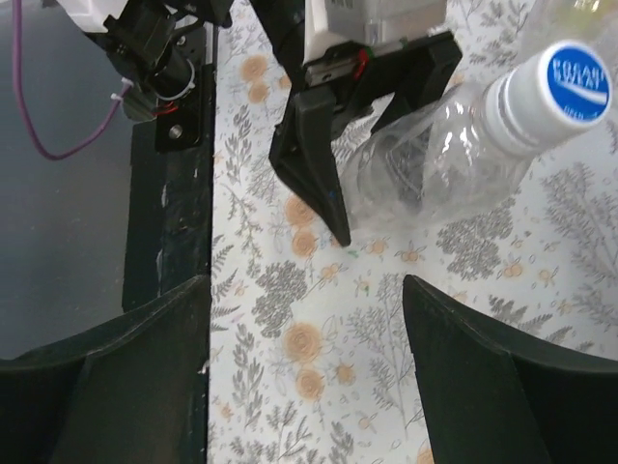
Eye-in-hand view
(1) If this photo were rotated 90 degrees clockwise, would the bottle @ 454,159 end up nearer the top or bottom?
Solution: bottom
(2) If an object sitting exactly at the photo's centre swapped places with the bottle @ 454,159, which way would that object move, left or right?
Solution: right
